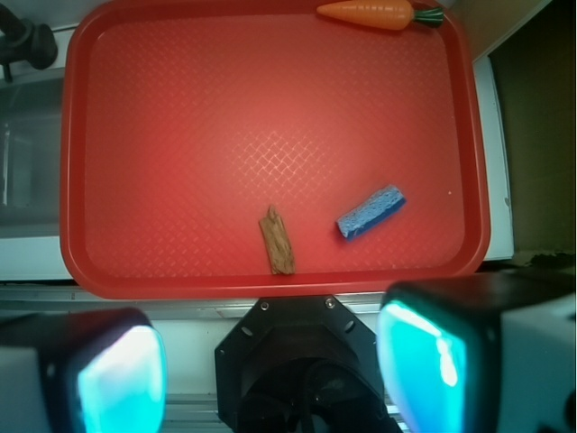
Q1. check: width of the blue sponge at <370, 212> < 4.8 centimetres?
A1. yes

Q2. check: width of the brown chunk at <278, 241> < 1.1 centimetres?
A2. no

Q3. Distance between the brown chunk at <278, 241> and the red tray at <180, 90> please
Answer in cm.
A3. About 17.9 centimetres apart.

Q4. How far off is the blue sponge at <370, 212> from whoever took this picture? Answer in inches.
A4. It's roughly 10.7 inches from the lens.

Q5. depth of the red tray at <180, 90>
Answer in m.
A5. I'd estimate 0.293 metres.

